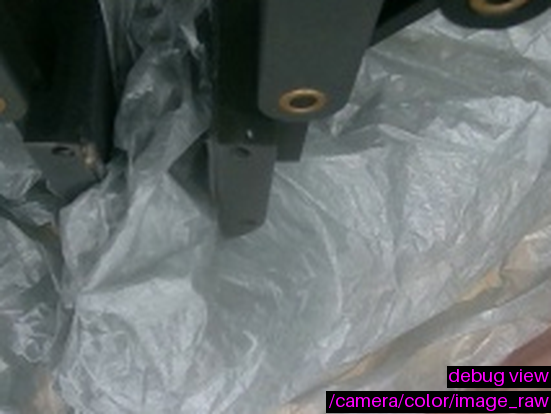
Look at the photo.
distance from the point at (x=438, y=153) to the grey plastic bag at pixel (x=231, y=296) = 6.0 cm
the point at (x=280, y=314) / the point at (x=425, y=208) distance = 4.7 cm
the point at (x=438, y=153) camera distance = 13.9 cm
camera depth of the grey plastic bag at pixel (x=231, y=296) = 12.5 cm
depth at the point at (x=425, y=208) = 14.9 cm
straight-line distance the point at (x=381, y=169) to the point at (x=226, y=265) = 4.3 cm
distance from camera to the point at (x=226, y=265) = 12.4 cm
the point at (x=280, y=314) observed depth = 13.9 cm
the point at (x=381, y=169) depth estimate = 13.5 cm
